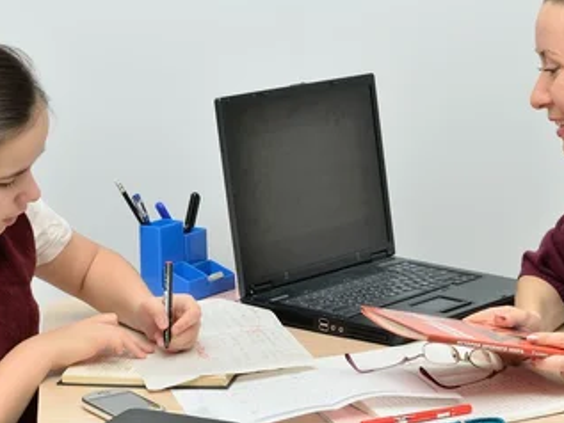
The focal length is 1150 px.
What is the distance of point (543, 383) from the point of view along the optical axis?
1.44 m

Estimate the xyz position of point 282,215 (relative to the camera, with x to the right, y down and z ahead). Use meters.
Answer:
(0.00, 0.01, 1.88)

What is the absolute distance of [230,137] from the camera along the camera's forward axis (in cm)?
181

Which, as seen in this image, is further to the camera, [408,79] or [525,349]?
[408,79]

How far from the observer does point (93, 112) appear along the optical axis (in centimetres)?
220

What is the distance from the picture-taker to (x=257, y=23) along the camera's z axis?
2250 mm

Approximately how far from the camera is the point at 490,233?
245cm

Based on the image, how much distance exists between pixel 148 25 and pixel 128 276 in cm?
66

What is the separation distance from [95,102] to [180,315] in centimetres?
75

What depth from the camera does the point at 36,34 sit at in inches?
84.6

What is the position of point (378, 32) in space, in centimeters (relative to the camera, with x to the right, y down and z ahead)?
(19, -36, 231)

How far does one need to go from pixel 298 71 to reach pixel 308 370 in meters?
0.94

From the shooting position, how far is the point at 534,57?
7.74ft

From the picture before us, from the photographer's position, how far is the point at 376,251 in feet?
6.62

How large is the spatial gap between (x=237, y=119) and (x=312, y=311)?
0.34 metres

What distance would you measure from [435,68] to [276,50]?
1.09 ft

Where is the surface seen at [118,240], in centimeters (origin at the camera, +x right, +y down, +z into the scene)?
(-32, 6, 227)

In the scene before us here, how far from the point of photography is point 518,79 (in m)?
2.37

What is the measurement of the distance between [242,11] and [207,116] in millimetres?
217

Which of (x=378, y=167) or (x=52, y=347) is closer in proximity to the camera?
(x=52, y=347)

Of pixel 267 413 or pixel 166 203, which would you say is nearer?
pixel 267 413
